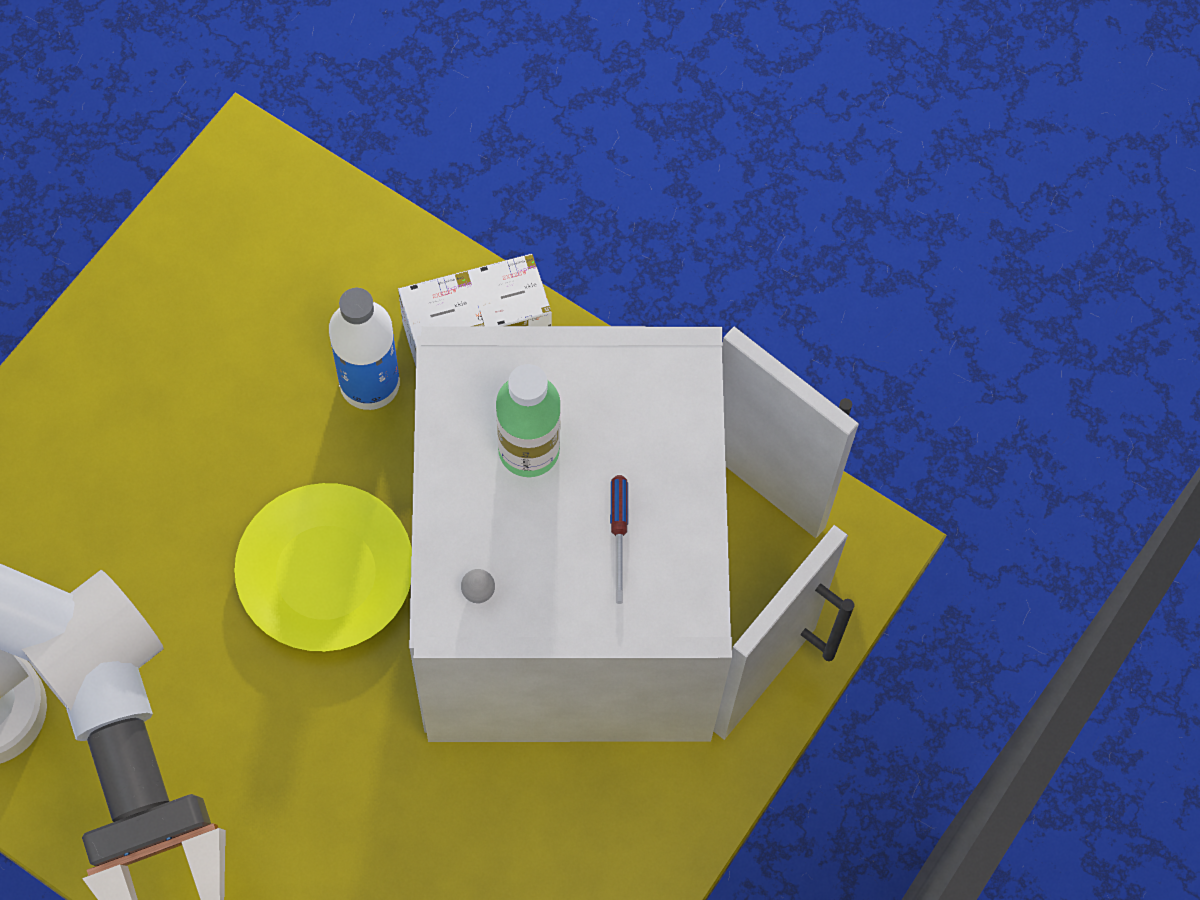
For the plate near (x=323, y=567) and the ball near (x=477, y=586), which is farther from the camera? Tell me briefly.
The plate is the farther one.
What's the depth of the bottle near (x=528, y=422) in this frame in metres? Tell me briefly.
It's about 1.82 meters away.
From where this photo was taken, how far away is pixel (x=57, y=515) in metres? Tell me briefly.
It's roughly 2.16 meters from the lens.
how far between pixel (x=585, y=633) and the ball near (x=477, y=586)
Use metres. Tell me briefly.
Around 0.10 meters.
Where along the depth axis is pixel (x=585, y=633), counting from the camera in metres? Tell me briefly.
About 1.86 meters from the camera.
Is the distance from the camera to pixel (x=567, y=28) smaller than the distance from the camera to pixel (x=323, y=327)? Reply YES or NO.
NO
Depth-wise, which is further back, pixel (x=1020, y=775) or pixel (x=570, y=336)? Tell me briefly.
Pixel (x=570, y=336).
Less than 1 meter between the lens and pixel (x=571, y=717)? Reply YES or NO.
NO
